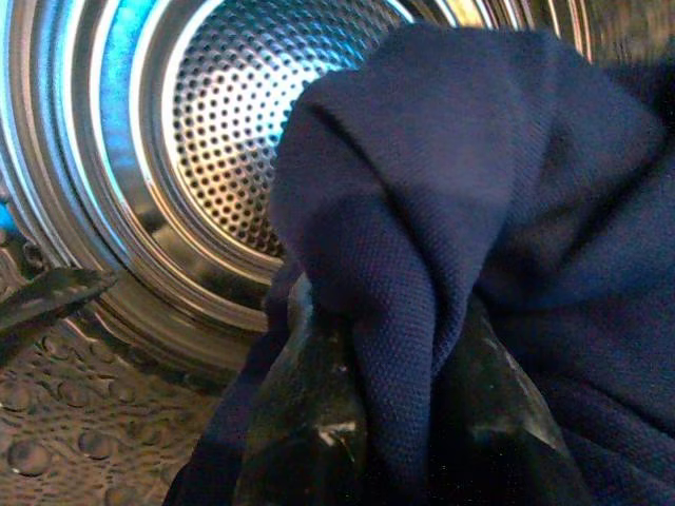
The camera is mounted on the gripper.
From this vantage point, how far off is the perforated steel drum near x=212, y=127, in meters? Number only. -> 0.481
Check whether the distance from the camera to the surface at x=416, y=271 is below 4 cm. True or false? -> false
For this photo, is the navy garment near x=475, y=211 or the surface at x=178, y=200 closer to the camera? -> navy garment near x=475, y=211
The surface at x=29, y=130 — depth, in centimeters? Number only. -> 36.9
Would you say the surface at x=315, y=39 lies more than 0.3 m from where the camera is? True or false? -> true
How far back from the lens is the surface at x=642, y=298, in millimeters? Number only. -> 80
